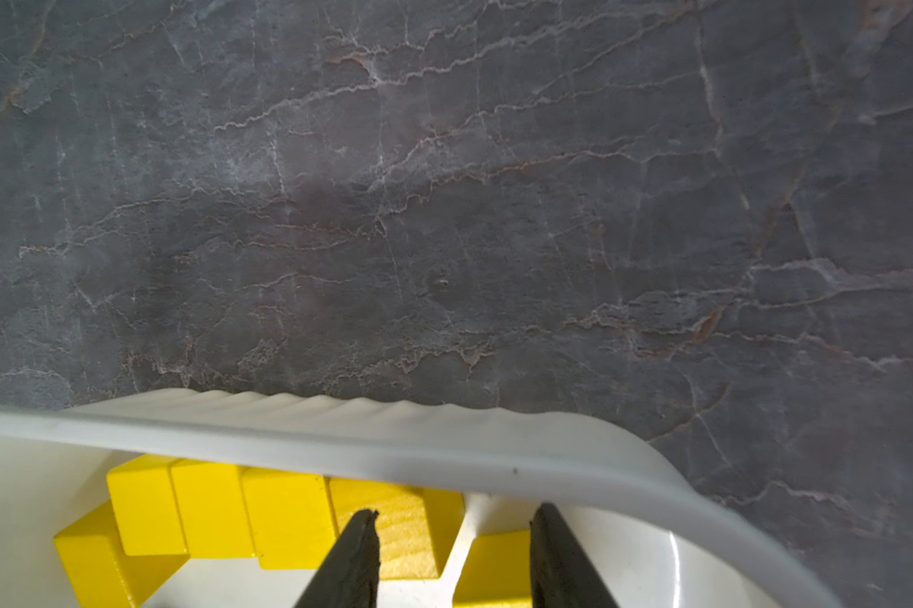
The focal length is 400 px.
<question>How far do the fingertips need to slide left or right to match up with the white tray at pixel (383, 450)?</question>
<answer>Left 1.3 cm</answer>
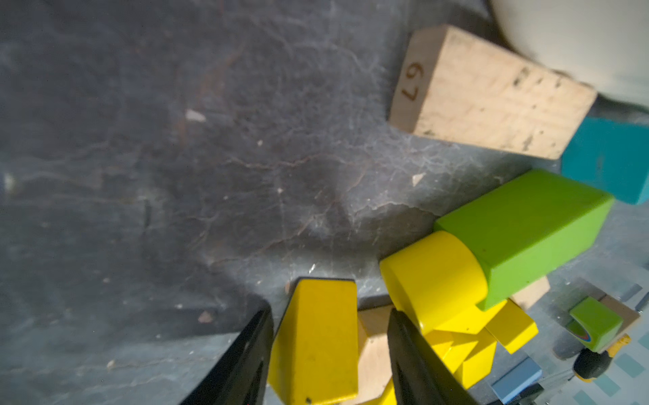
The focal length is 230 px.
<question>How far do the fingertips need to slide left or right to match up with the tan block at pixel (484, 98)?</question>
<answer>Right 4.4 cm</answer>
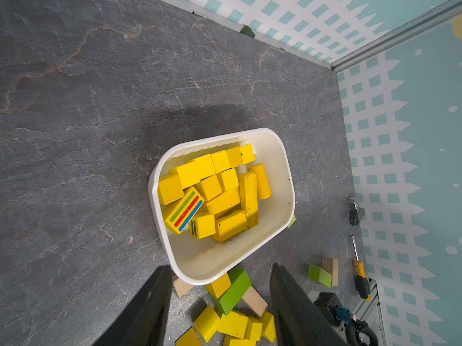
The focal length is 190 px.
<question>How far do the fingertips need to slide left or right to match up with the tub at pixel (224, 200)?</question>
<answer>Right 0.9 cm</answer>
